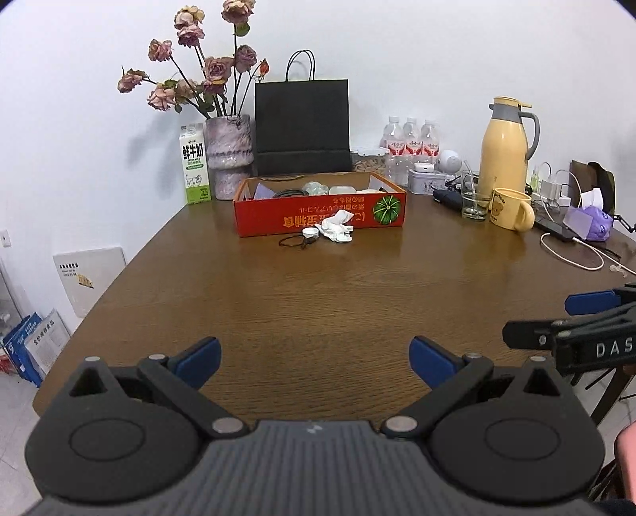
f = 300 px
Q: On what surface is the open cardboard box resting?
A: The box is resting on a brown wooden table.
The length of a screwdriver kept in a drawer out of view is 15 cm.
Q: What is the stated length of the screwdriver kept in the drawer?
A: The stated length of the screwdriver is 15 cm.
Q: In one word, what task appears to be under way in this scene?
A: Tidying
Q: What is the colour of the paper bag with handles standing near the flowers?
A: Black
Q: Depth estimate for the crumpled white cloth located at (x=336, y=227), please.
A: Around 52.6 centimetres
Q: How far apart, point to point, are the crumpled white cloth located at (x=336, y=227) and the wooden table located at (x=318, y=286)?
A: Around 16.7 centimetres
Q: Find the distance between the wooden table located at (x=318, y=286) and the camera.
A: Around 39.2 centimetres
